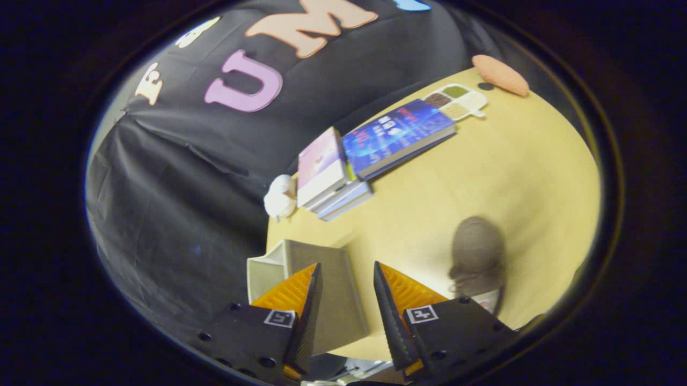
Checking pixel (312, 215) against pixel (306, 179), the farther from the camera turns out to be pixel (312, 215).
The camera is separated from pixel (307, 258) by 288 millimeters.
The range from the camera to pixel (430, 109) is 347 millimeters.
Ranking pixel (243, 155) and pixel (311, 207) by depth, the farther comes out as pixel (243, 155).
